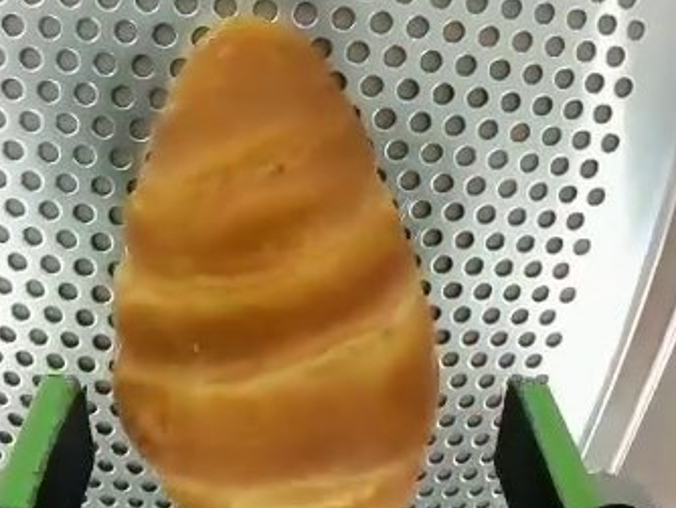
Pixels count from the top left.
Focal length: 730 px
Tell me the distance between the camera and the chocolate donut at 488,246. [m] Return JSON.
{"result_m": null}

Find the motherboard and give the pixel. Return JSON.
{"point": null}

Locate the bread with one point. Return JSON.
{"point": [274, 296]}

